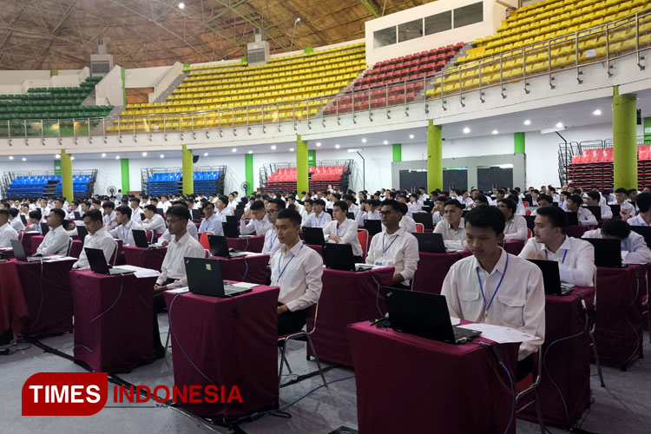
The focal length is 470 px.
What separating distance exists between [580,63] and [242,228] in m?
8.90

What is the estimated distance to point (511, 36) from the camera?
17.6 metres

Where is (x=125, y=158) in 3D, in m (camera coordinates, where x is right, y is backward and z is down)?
(-11.76, -27.92, -3.45)

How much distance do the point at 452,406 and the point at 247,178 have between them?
25.6 meters

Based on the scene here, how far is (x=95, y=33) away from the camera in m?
30.3

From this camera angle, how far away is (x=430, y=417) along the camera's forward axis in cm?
216

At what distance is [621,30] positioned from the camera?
34.2 feet

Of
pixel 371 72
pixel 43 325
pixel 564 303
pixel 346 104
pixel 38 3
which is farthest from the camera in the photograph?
pixel 38 3

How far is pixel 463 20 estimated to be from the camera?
2066 centimetres

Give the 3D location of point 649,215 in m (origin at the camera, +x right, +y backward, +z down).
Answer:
(4.24, -6.21, -0.02)

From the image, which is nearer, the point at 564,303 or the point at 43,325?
the point at 564,303

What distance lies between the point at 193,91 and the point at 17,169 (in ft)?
38.0

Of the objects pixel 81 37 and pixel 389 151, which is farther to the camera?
pixel 81 37

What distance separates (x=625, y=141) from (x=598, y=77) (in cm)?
162

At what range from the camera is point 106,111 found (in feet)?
90.5

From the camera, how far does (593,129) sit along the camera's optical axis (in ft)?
58.6

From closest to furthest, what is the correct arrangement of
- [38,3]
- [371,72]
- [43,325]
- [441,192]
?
1. [43,325]
2. [441,192]
3. [371,72]
4. [38,3]

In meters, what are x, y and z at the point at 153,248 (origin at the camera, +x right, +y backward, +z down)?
(-2.65, -7.30, 0.49)

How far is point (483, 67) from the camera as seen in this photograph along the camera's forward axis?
13688mm

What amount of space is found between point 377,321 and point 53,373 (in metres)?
3.58

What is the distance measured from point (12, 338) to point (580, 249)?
19.7 feet

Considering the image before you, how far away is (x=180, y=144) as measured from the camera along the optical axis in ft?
72.1

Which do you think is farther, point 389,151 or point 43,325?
point 389,151
